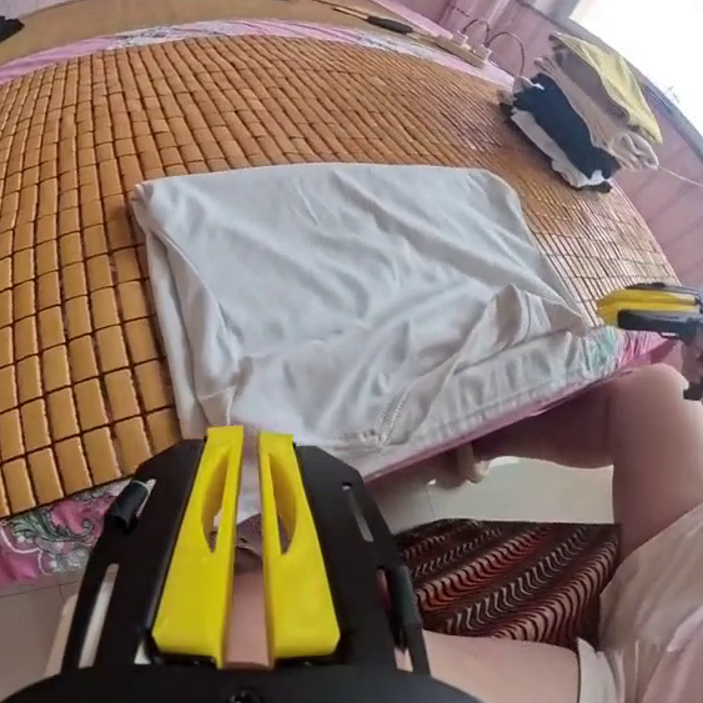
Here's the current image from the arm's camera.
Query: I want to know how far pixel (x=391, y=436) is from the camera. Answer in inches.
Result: 11.9 in
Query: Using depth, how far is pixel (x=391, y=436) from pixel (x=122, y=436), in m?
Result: 0.221 m
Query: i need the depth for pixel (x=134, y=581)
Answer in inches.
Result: 2.0 in
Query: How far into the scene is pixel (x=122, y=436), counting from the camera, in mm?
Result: 215 mm
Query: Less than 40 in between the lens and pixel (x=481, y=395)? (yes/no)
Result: yes
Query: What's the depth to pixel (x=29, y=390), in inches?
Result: 7.9 in
